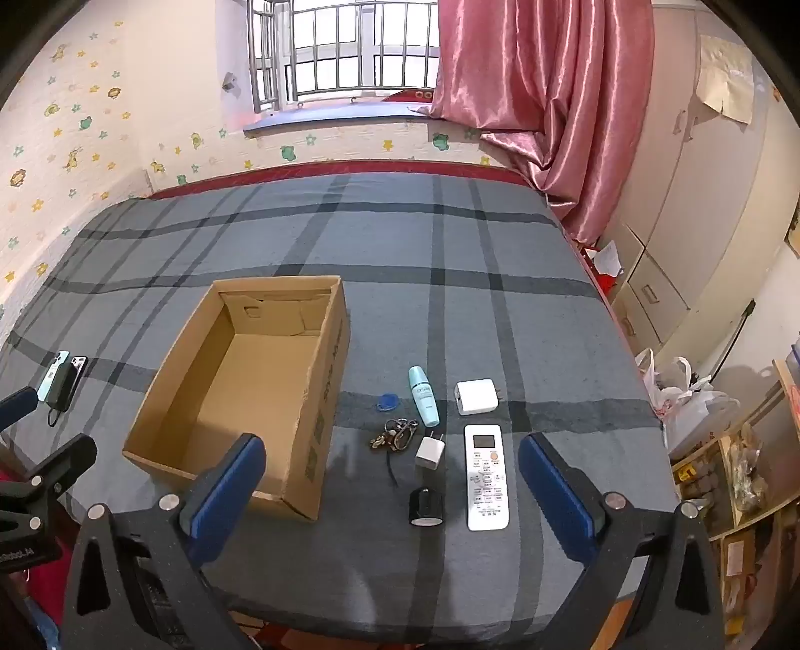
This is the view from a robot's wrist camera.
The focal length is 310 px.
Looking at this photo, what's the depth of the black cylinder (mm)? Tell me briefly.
The estimated depth of the black cylinder from the camera is 290 mm.
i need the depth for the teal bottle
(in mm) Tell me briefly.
The distance from the camera to the teal bottle is 392 mm.
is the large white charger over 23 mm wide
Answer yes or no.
yes
